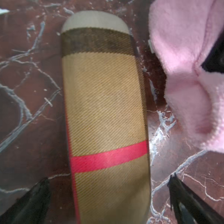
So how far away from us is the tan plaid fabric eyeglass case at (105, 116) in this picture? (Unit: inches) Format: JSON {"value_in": 3}
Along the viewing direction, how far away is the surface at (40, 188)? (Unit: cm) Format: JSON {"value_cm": 8}
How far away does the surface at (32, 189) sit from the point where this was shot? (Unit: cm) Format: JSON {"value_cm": 8}
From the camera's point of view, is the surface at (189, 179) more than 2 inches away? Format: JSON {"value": true}
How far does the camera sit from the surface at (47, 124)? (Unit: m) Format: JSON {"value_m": 0.11}
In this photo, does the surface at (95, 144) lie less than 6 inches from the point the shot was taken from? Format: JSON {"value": true}
